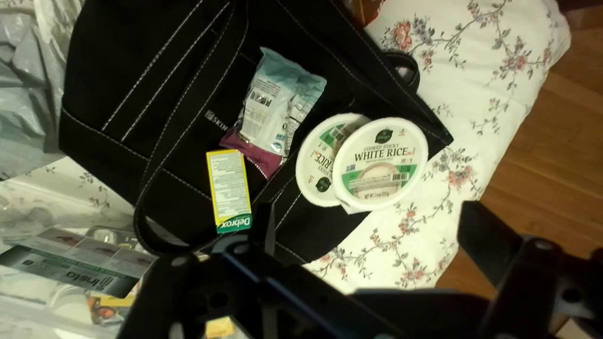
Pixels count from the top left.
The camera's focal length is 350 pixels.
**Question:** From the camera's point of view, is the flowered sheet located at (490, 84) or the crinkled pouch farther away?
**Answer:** The flowered sheet

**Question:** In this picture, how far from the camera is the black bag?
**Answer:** 17.9 in

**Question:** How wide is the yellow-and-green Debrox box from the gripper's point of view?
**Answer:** 1.8 in

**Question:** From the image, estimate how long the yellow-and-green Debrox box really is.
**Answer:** 4.1 in

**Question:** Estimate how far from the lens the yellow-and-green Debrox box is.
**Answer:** 17.3 in

